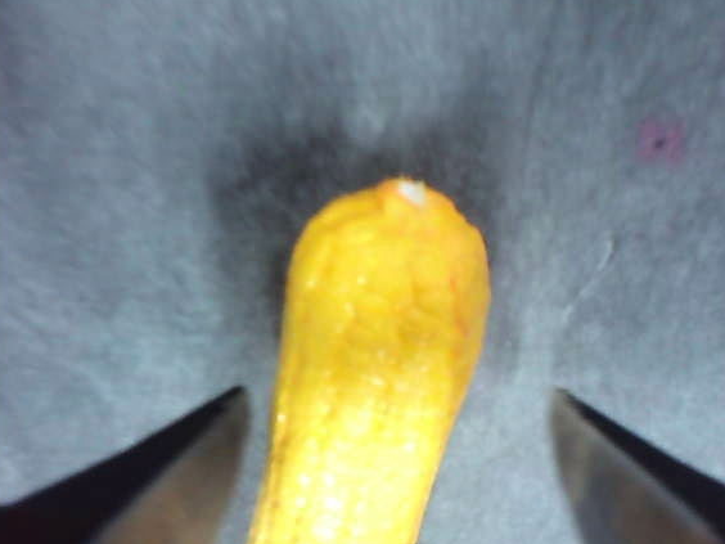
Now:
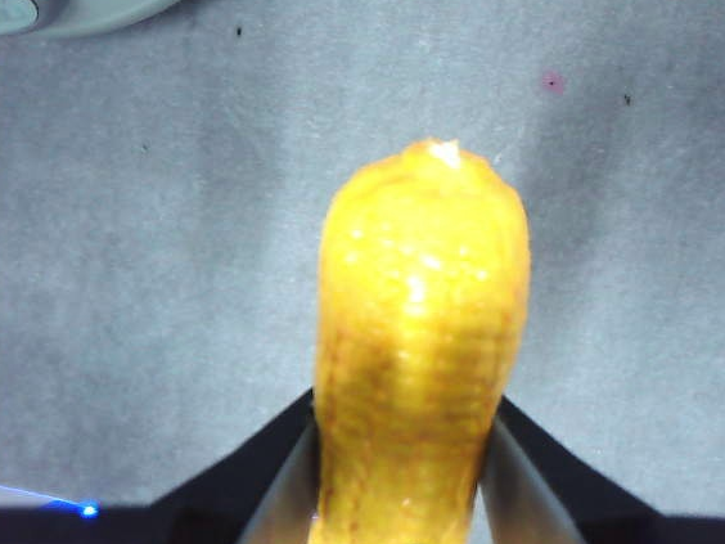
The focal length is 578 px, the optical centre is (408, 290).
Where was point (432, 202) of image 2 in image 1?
moved
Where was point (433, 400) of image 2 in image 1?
moved
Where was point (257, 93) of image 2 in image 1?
[60, 281]
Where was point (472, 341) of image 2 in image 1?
moved
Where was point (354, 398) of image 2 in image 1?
moved
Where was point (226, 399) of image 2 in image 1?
out of view
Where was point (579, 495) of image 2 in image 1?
on the gripper
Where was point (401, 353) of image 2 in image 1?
moved
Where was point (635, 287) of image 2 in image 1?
out of view
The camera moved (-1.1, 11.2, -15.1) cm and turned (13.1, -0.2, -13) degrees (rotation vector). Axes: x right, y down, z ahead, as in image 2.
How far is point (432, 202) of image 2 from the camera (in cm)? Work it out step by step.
Match in image 1: it moved, so can't triangulate
Depth: about 9.8 cm
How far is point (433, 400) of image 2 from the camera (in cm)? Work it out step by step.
Match in image 1: it moved, so can't triangulate
Depth: about 9.8 cm
